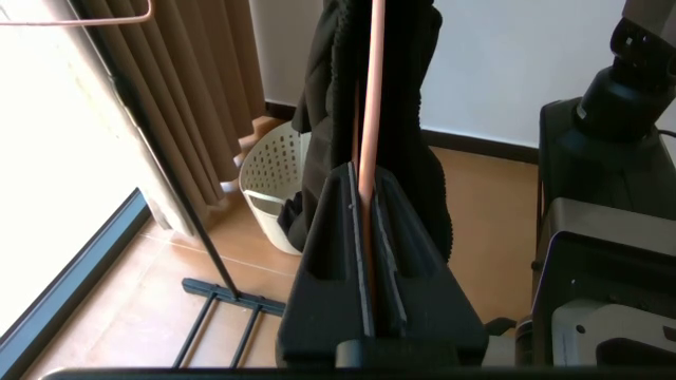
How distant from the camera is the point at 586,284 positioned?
1.186ft

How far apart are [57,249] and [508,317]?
146.3cm

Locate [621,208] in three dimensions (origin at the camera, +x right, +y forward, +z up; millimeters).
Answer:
(325, 386, -21)

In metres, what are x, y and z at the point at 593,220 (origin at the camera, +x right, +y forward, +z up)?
(0.287, 0.378, -0.033)

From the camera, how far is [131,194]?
1.34 meters

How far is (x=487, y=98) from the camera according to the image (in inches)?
53.37

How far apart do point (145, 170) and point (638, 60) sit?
1.13 m

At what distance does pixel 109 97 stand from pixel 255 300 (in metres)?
0.71

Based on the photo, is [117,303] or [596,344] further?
[117,303]

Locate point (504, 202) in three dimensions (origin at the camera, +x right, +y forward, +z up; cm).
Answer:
(67.2, 136.1, -4.7)

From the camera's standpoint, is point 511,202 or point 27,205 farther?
point 511,202

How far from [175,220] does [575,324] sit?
120.2 cm

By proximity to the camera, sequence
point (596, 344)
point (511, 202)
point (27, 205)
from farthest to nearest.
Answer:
point (511, 202)
point (27, 205)
point (596, 344)

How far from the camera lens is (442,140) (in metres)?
1.55

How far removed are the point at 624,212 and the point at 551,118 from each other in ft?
0.58

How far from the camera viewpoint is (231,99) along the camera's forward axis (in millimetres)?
1399

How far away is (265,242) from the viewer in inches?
50.47

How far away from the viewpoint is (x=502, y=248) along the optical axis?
3.993 feet

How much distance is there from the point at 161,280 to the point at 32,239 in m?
0.38

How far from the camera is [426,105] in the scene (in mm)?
1459

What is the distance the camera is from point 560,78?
1.21 meters

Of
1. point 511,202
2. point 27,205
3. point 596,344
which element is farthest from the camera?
point 511,202

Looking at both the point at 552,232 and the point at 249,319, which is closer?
the point at 552,232
